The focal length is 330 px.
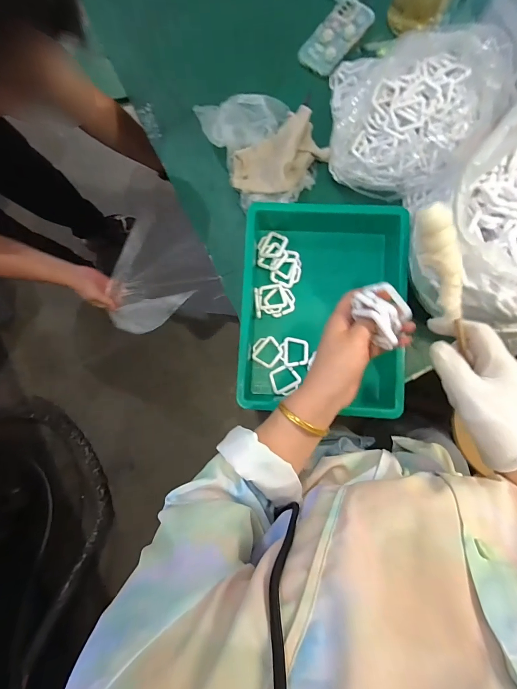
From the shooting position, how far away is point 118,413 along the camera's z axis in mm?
1465

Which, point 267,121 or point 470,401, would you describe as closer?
point 470,401

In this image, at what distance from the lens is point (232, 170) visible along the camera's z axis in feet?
2.036

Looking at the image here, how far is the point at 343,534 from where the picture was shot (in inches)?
7.99

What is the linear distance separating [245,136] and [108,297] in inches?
18.53

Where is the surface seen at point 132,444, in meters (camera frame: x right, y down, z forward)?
(-0.558, 0.441, 1.465)

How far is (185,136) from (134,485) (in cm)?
135.1

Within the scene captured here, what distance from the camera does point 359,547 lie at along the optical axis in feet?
0.640

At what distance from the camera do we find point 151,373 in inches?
58.59

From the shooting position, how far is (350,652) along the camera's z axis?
0.152m

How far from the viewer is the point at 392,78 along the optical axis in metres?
0.561

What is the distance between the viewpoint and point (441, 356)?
304 millimetres

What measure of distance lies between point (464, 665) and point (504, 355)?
23.8 cm

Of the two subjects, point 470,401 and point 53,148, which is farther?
point 53,148

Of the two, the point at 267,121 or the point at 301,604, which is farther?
the point at 267,121

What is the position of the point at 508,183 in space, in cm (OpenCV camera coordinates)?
(30.9, -19.9, 41.0)

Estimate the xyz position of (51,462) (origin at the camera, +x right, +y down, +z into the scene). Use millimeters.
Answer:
(-860, 492, 1379)

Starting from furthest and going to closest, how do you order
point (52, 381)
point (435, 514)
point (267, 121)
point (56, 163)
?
1. point (52, 381)
2. point (56, 163)
3. point (267, 121)
4. point (435, 514)

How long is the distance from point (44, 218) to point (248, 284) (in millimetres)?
1135

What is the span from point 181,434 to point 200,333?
0.458 m

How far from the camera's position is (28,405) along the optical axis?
134.0 cm

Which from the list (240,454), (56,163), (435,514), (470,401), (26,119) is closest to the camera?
(435,514)

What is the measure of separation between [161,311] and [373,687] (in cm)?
72.7
